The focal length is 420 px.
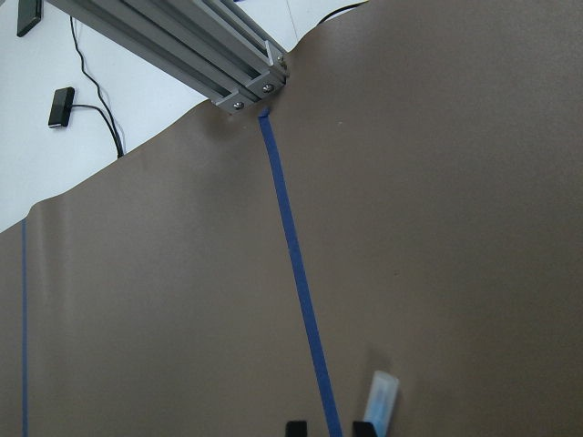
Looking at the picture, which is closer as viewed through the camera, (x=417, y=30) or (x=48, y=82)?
(x=417, y=30)

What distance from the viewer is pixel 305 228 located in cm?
33.8

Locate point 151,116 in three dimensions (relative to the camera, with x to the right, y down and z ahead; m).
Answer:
(-0.212, -0.153, 0.637)

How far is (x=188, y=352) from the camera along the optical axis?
0.380m

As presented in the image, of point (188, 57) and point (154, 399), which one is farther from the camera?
point (154, 399)

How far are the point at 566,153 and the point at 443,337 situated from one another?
0.444 feet

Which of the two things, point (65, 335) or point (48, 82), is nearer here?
point (65, 335)

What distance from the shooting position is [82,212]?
1.650ft

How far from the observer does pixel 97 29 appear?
277mm

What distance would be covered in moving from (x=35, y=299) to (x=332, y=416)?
1.370 ft

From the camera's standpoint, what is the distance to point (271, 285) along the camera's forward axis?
0.345 meters

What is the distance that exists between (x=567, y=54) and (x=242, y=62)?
226 mm

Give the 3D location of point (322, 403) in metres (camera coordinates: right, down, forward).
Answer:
(0.022, 0.135, 0.304)

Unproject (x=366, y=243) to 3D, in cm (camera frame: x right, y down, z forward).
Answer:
(5.5, 2.0, 30.9)

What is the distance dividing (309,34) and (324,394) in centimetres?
29.2

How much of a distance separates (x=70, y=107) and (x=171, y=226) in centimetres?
48.7

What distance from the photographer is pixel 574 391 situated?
0.230 metres

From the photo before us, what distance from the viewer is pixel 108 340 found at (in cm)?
43.9

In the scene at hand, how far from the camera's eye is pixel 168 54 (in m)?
0.313

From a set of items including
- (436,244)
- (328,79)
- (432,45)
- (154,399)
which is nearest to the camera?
(436,244)

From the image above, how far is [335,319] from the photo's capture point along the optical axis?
311mm

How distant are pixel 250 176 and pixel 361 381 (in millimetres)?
193

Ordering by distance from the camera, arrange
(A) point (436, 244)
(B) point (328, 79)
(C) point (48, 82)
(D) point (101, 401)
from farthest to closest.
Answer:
(C) point (48, 82)
(D) point (101, 401)
(B) point (328, 79)
(A) point (436, 244)
